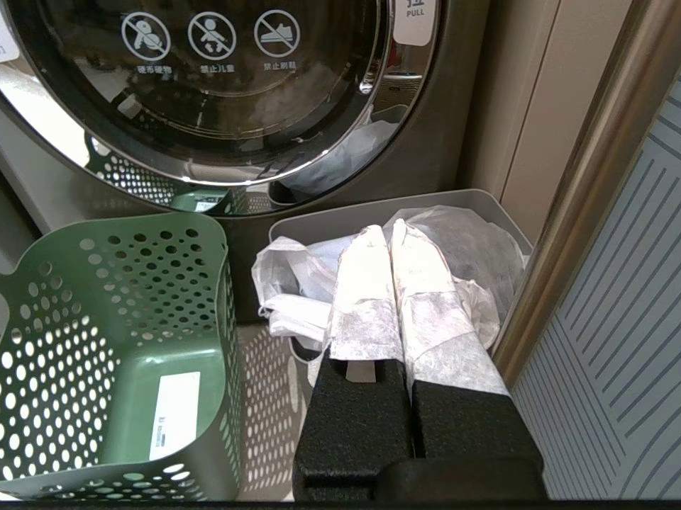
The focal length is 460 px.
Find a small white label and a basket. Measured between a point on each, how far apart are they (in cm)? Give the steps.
Small white label: at (174, 434), depth: about 75.3 cm
Basket: at (117, 289), depth: about 75.2 cm
Offset in the image plane: about 25.8 cm
Depth offset = 75.3 - 75.2 = 0.1 cm
Total distance = sqrt(offset in the image plane^2 + depth offset^2) = sqrt(25.8^2 + 0.1^2) = 25.8 cm
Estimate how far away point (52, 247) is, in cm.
65.5
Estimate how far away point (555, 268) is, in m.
0.367
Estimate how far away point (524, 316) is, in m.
0.413
